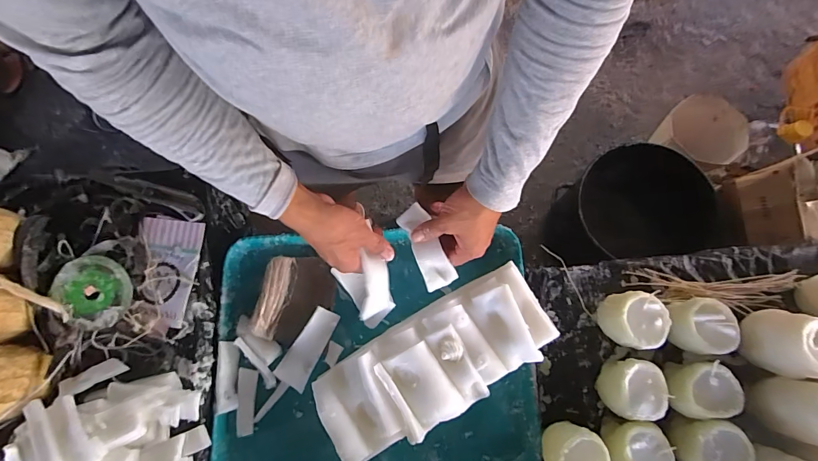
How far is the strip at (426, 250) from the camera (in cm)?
51.5
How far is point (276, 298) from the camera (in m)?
0.574
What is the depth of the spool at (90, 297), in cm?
52.5
